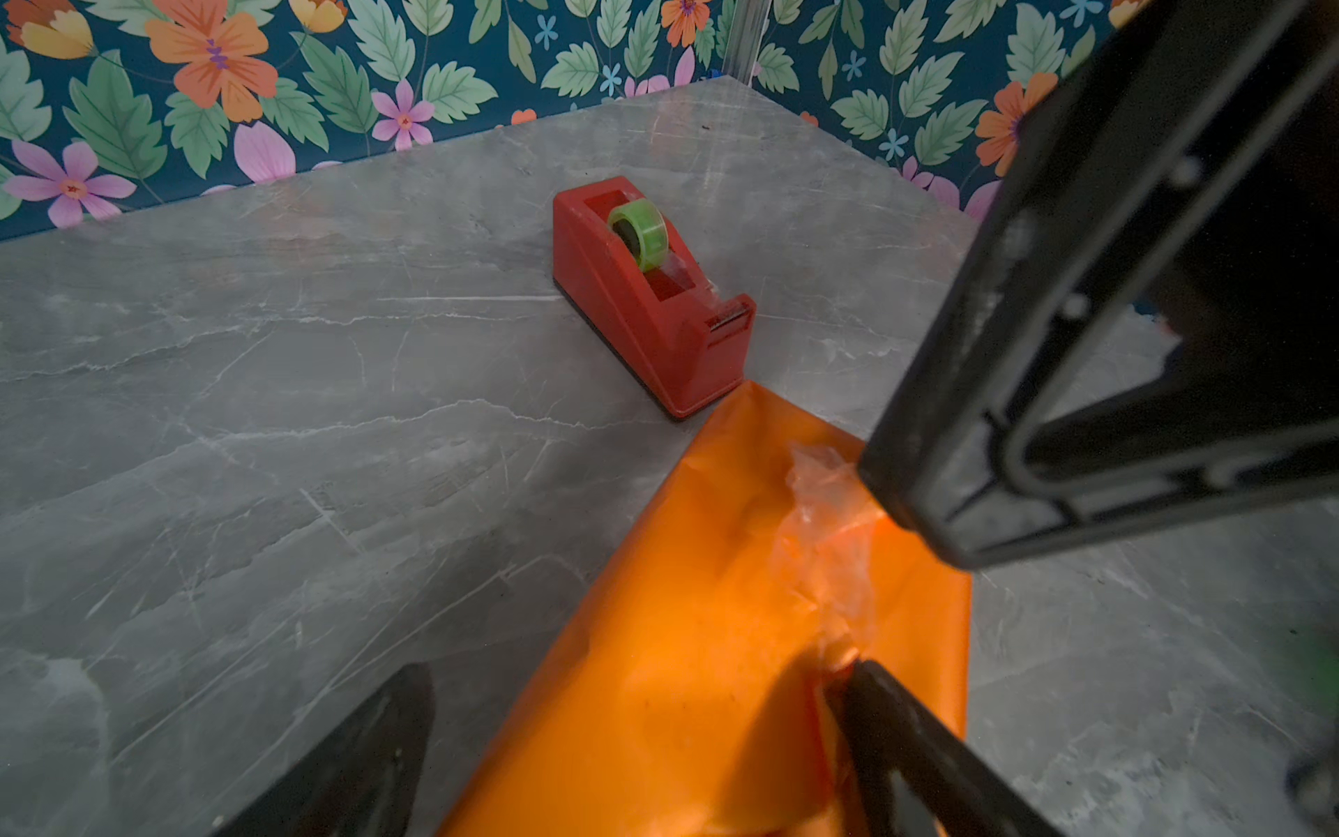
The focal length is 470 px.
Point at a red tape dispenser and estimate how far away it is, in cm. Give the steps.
Pixel: (630, 277)
Opposite edges: (598, 332), (690, 253)
Size in the image = √((690 - 598)² + (332 - 253)²) = 121 px
Real size ≈ 7.7 cm
Distance = focal length · real size / size in the image = 470 · 7.7 / 121 = 29.9 cm
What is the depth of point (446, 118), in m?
0.469
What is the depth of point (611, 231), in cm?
28.8
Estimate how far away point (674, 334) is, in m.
0.273
